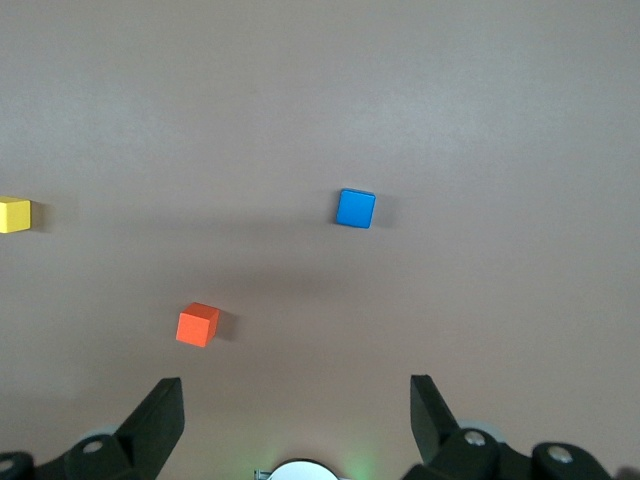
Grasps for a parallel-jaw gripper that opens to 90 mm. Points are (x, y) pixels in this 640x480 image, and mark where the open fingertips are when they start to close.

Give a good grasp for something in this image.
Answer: [[175, 317], [225, 327]]

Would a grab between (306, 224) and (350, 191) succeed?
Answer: No

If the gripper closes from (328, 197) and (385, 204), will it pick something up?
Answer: Yes

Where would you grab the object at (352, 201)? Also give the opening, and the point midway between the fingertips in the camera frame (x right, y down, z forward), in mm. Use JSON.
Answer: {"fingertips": [[332, 203], [379, 211]], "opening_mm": 71, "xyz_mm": [51, -52, 587]}

